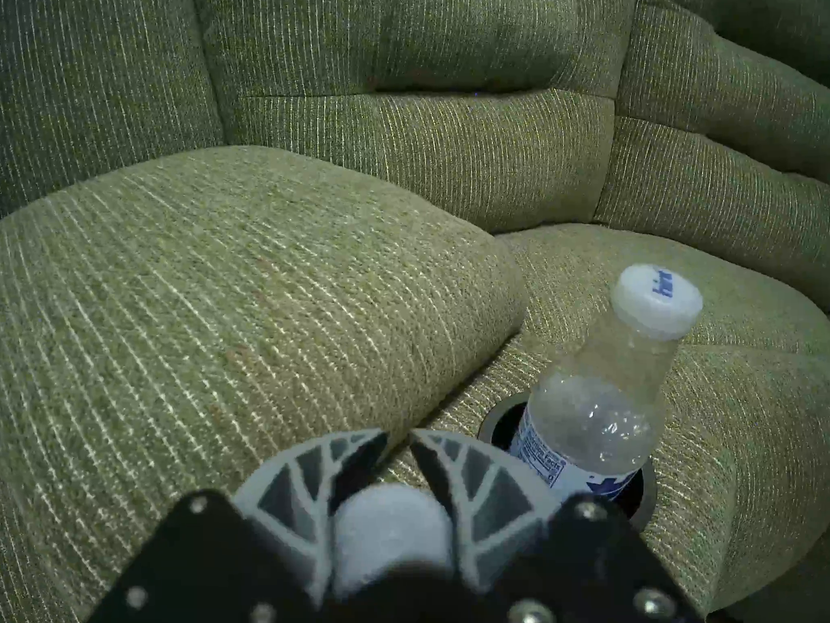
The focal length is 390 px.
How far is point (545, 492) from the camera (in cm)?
8.6
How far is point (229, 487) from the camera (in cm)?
13.7
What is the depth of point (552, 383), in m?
0.196
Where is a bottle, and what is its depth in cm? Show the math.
Location: (588, 431)
Edge pixels: (576, 351), (664, 420)
Span in the image = √((664 - 576)² + (420 - 351)²) = 112 px
Physical span ≈ 5.2 cm
Distance from the camera = focal length × physical span / span in the image = 390 × 5.2 / 112 = 18.1 cm
